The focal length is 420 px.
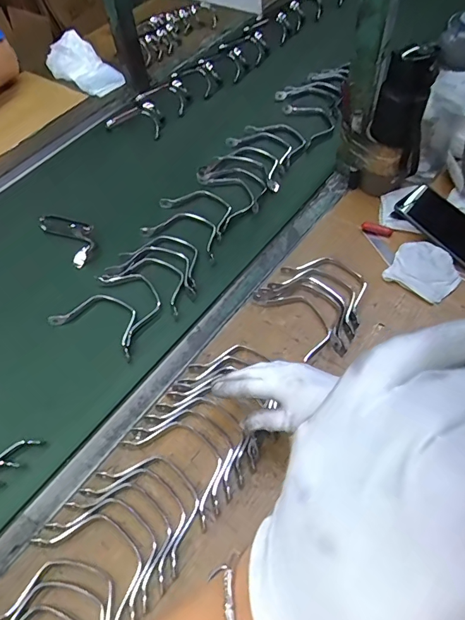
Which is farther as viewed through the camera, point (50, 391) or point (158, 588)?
point (50, 391)

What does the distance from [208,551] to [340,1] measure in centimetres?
132.7

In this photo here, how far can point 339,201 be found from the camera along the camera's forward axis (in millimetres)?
730

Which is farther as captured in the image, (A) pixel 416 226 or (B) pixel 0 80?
(B) pixel 0 80

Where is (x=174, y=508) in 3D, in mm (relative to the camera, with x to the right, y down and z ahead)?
(-67, 228, 482)

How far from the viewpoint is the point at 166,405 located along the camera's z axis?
54.5cm

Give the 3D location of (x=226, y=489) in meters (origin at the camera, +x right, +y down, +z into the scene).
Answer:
(-0.007, 0.208, 0.487)

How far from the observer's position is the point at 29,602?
43.4cm

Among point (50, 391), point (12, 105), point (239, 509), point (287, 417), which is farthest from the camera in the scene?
point (12, 105)

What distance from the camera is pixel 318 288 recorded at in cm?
62.5

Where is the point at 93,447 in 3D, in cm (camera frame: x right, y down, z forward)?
(-17.3, 17.2, 52.5)

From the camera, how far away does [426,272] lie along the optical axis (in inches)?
24.60

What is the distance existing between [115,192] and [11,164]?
25.9 cm

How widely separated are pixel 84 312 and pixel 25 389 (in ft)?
0.444

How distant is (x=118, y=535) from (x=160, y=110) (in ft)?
2.543

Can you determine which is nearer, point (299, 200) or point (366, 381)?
point (366, 381)

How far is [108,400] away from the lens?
0.564m

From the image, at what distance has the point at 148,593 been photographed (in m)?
0.437

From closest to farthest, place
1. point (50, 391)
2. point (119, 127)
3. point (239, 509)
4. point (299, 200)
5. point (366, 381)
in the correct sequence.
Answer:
point (366, 381), point (239, 509), point (50, 391), point (299, 200), point (119, 127)

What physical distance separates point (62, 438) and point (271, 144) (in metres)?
0.636

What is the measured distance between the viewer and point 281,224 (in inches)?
28.38

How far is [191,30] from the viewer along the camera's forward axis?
111.0 centimetres

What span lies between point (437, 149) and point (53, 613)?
85.3 cm
